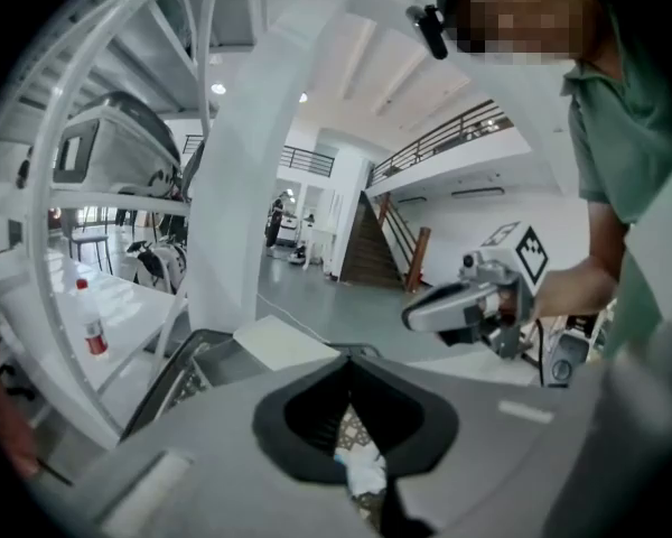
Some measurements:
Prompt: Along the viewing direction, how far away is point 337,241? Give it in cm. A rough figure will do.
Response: 287 cm

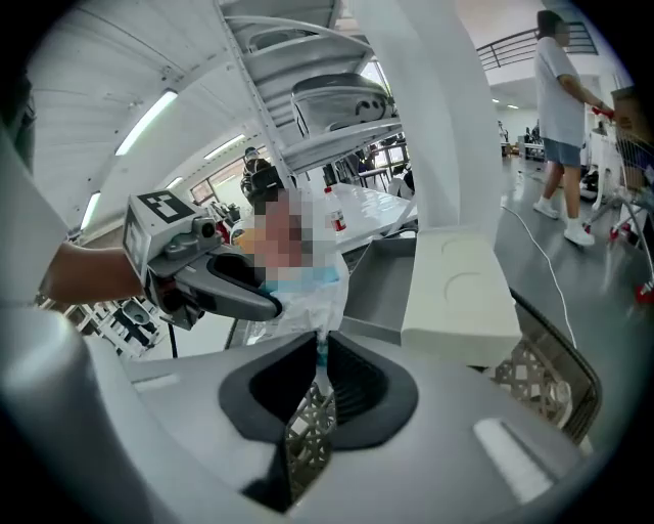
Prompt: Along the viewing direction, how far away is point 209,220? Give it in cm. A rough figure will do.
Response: 16 cm

